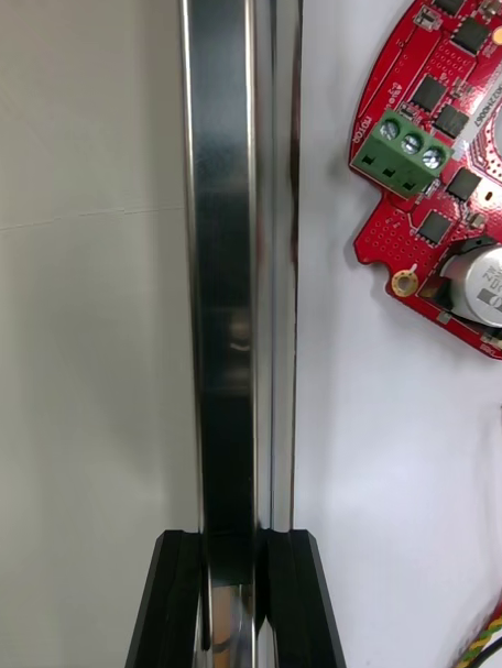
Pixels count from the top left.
Q: Along the viewing direction, how far away is pixel (8, 251)?
A: 9.8 cm
Q: Along the viewing direction, how far away is pixel (173, 462)?
A: 11.2 cm
Q: Along the viewing direction, how far away is pixel (63, 205)?
A: 9.7 cm
